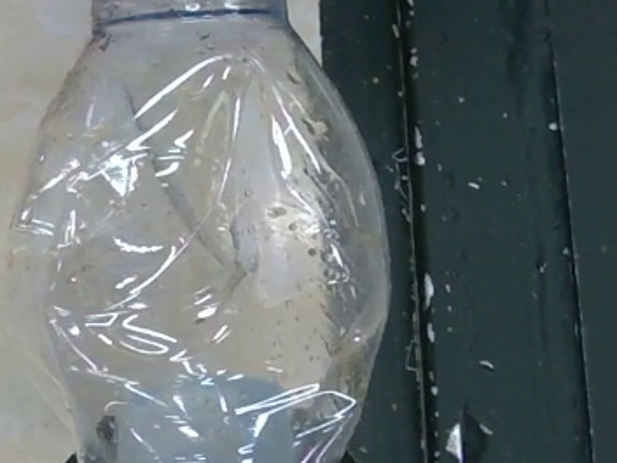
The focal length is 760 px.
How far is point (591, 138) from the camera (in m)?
0.323
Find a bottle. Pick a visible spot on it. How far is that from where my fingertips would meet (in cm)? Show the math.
Where the fingertips would meet: at (213, 432), depth ~ 14.9 cm
Bottle: at (198, 236), depth ~ 8.9 cm
Forward = object depth - fingertip depth = 8.9 - 14.9 = -6.0 cm
Right of the fingertips ~ -0.2 cm
Down from the fingertips ~ -3.1 cm
Total distance = sqrt(forward**2 + right**2 + down**2) = sqrt((-6.0)**2 + (-0.2)**2 + (-3.1)**2) = 6.8 cm
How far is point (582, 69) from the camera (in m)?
0.329
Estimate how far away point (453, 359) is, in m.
0.312
